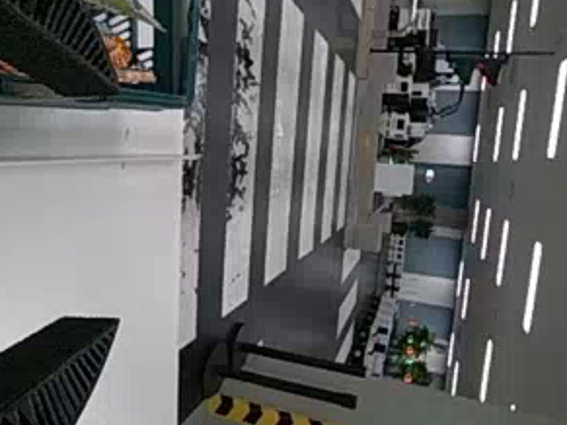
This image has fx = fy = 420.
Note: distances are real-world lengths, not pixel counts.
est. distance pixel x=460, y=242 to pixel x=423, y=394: 12.41m.
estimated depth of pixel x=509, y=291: 7.19m.
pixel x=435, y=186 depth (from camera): 14.40m.
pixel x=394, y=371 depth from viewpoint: 10.45m.
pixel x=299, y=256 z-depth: 4.26m.
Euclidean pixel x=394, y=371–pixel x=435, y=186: 6.65m.
